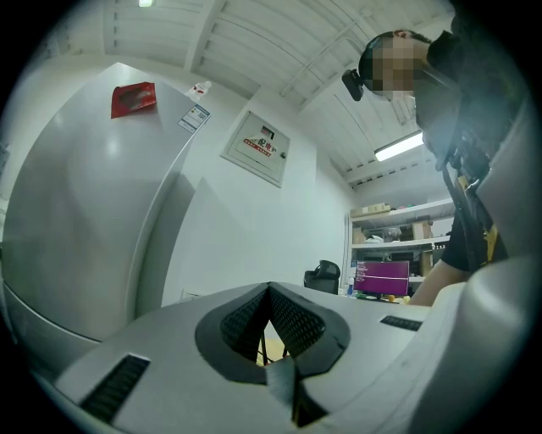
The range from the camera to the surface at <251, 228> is 76.1 cm.
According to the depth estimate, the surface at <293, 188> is 101.9 cm from the camera.
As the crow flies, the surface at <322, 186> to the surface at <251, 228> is 132.4 cm.
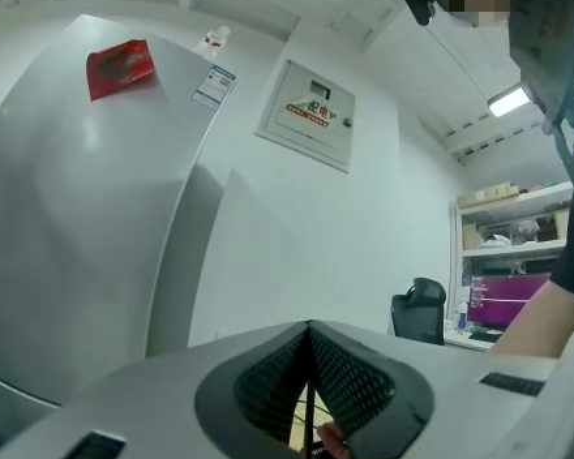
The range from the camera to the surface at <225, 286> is 66.8 cm.
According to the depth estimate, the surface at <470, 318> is 104.3 cm from the camera.
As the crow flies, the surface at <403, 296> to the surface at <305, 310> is 61.8 cm.
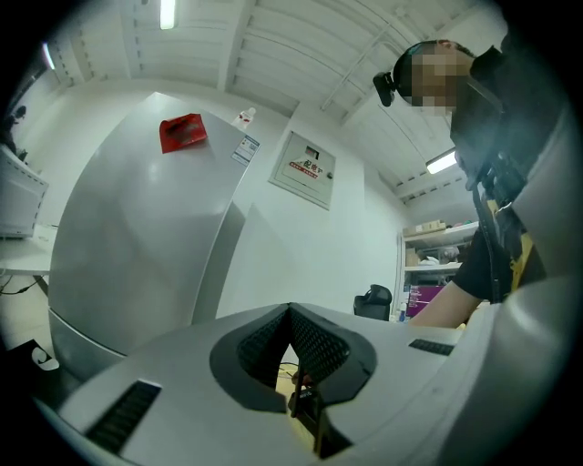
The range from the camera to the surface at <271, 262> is 73.7 cm.
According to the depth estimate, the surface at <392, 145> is 141.7 cm from the camera.
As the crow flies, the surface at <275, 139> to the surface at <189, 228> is 125.6 cm.
